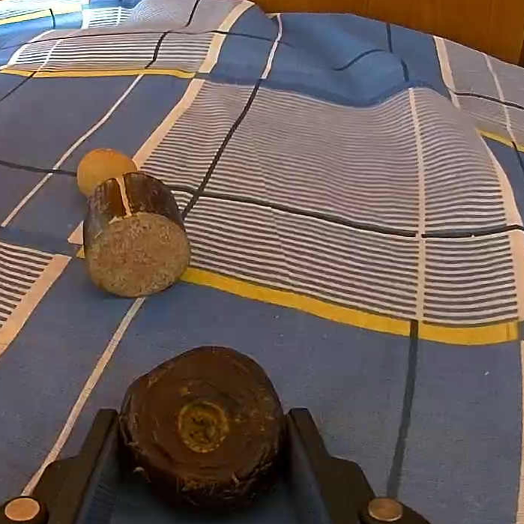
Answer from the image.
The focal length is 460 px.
A person stands in front of the camera, facing it. Which of their hands, right or left, is nearer to the small tan round fruit at (105,163)?
right
Would pulling the small tan round fruit at (105,163) toward the dark brown round fruit at (201,423) mean dragging it to the right in the image?
yes
Suppose a depth sensor read the dark brown round fruit at (201,423) as exactly as far away as the small tan round fruit at (105,163), and the reading for the small tan round fruit at (105,163) was accurate. Was the reading for the dark brown round fruit at (201,423) too low or too high?
too high
